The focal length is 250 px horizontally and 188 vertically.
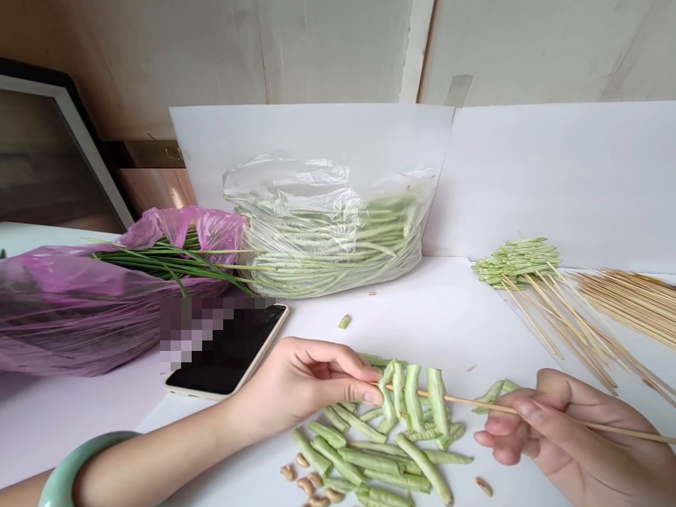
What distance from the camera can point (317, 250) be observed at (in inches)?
13.97

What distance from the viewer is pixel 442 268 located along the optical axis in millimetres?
518

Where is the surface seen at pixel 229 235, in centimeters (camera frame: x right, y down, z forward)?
(-15.5, -3.5, 35.3)

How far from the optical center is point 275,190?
387 millimetres

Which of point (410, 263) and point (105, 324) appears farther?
point (410, 263)

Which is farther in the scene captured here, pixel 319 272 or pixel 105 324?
pixel 319 272

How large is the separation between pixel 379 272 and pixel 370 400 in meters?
0.246

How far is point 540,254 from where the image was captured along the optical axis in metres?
0.387

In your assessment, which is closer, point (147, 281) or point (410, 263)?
point (147, 281)

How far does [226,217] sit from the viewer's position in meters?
0.342

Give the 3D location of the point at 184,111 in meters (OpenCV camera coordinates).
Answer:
(-0.281, -0.347, 0.451)

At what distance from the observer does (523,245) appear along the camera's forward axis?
15.91 inches

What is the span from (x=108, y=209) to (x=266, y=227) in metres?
0.475

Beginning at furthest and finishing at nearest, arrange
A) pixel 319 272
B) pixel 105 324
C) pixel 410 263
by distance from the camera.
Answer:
pixel 410 263 → pixel 319 272 → pixel 105 324

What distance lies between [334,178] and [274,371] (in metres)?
0.295

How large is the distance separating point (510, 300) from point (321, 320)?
302 mm

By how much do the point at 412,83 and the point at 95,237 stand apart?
0.572 metres

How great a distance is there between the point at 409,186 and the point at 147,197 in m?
0.610

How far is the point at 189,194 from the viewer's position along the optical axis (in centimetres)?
57.4

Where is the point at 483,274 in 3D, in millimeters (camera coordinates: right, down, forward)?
(252, 48, 444)

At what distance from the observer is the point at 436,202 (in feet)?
1.629

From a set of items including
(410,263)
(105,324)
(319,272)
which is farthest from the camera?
(410,263)

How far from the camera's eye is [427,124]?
428 millimetres
